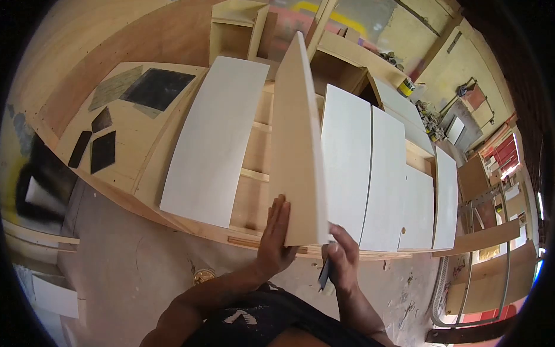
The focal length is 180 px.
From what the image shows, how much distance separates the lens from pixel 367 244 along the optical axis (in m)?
0.611

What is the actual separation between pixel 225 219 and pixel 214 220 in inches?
1.47

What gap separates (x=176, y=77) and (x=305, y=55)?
51.1 cm

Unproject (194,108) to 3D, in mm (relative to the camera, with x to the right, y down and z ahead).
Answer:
(-300, -235, 577)

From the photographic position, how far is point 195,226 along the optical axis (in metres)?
1.133

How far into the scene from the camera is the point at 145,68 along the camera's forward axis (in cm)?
56.3

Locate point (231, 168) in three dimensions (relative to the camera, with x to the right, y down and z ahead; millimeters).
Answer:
(-150, -15, 579)

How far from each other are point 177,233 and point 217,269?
0.388 m

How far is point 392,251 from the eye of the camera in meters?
0.644

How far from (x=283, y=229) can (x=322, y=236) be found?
0.367 ft

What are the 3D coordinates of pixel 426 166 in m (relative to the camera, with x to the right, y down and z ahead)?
(0.948, -0.044, 0.864)

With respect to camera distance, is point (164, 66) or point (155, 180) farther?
point (164, 66)

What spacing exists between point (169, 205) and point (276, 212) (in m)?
0.360

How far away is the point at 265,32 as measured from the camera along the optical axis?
1.875 m

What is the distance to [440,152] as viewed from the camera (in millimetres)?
821

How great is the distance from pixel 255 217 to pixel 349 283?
0.404m

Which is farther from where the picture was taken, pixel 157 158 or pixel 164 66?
pixel 164 66

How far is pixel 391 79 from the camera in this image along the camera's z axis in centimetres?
162.7

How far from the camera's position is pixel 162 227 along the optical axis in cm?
109.1

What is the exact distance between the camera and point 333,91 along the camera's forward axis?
0.731 metres
